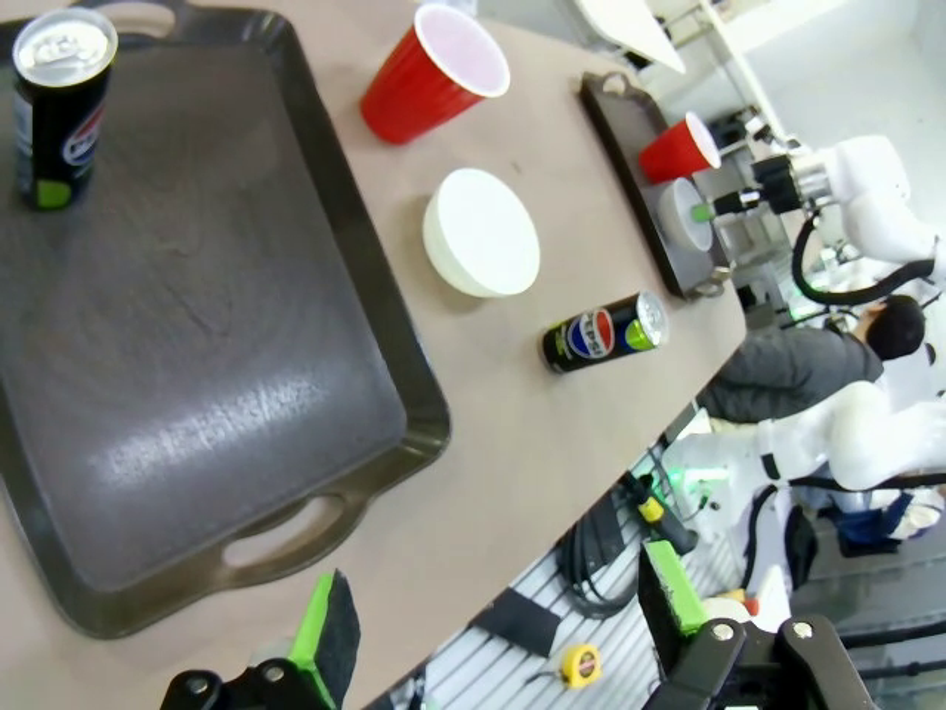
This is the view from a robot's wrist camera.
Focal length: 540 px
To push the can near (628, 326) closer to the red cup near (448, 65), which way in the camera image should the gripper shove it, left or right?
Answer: left
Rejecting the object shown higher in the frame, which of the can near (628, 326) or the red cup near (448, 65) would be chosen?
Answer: the can
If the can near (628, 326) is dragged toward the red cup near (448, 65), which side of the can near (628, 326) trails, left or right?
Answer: right
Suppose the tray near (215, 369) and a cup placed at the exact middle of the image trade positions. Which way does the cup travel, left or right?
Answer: left
